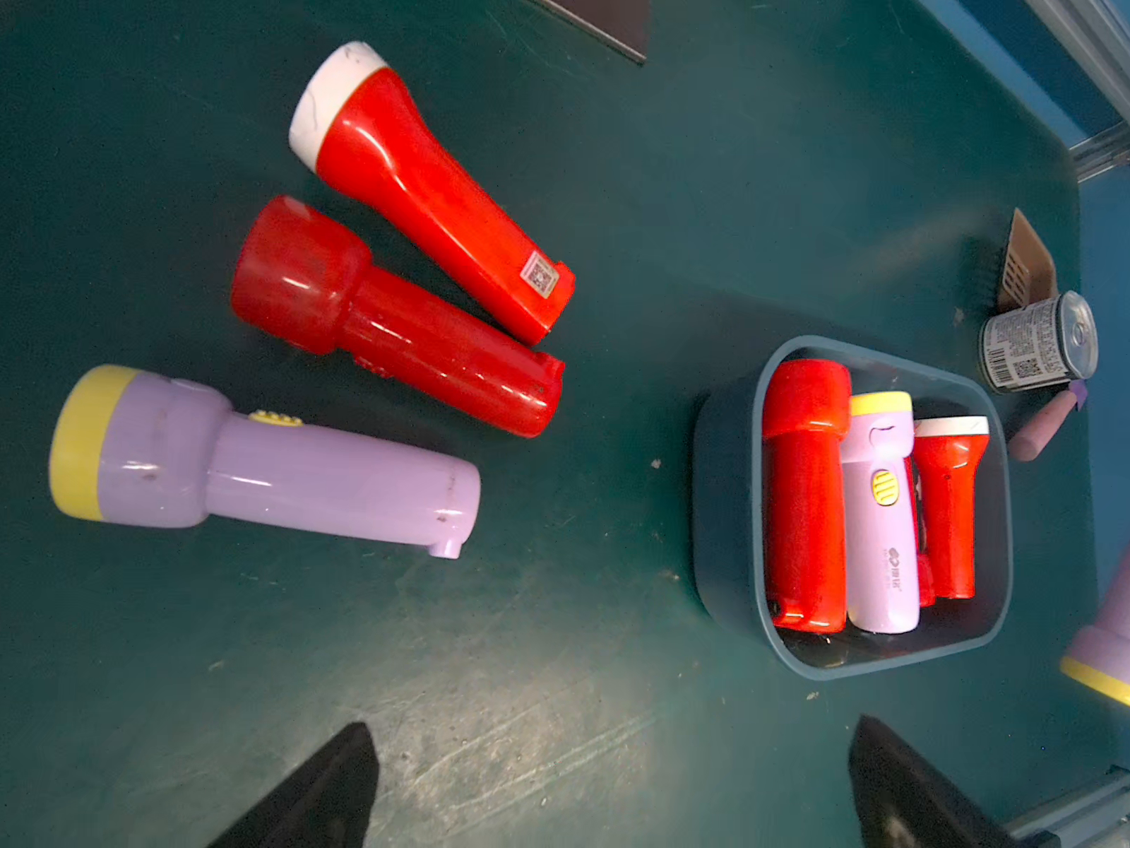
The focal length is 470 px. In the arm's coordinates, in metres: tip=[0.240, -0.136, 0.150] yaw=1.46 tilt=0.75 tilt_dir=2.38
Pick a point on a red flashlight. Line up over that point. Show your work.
Red flashlight: pixel (311, 292)
Going straight down, the gripper lands at: (464, 596)
Gap right in the image: about -0.062 m
Gap up in the image: about 0.106 m
Image right, in the arm's axes = (cos(yaw), sin(yaw)) = (cos(1.46), sin(1.46)) = (0.111, 0.994)
Image up, in the arm's axes = (-sin(yaw), cos(yaw)) = (-0.994, 0.111)
Move = gap right * image right + gap up * image up = -0.062 * (0.111, 0.994) + 0.106 * (-0.994, 0.111) = (-0.112, -0.050) m
Target = tip + move = (0.240, -0.136) + (-0.112, -0.050) = (0.128, -0.186) m
Distance to move = sqrt((-0.112)^2 + (-0.050)^2) = 0.123 m
Lined up before the move (within 0.02 m)? 0.123 >= 0.02, so no
